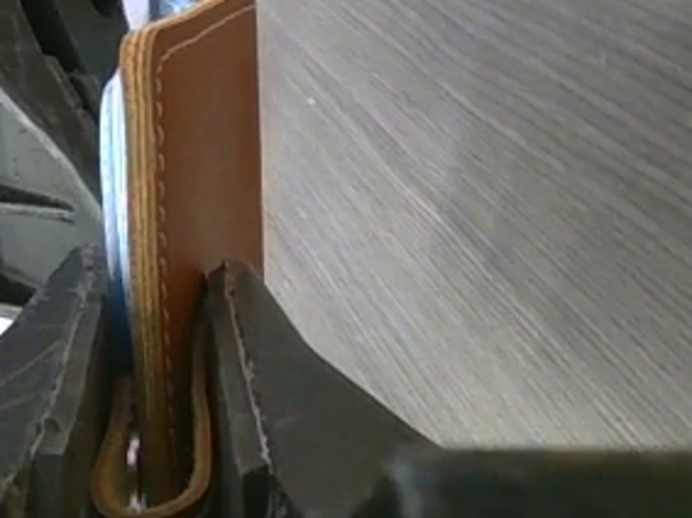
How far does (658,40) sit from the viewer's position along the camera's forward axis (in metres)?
0.256

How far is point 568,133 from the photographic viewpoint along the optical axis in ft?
0.923

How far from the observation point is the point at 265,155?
0.457 meters

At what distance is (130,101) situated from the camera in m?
0.110

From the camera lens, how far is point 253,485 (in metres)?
0.078

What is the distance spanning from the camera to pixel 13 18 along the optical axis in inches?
8.14

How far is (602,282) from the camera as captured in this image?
267mm

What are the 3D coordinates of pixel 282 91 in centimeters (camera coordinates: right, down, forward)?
(-2.9, -7.2, 44.8)

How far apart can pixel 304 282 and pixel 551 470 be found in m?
0.377

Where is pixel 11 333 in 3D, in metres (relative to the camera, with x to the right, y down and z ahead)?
(-0.035, 0.008, 0.106)

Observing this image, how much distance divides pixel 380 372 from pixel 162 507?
0.836 feet

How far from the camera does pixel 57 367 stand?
9.8 cm

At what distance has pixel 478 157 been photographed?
318 millimetres

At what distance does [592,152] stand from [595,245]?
0.023 m

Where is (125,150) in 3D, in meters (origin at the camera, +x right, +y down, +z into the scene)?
(-0.024, -0.012, 0.111)

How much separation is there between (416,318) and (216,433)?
9.30 inches

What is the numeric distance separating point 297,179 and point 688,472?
39.4 cm
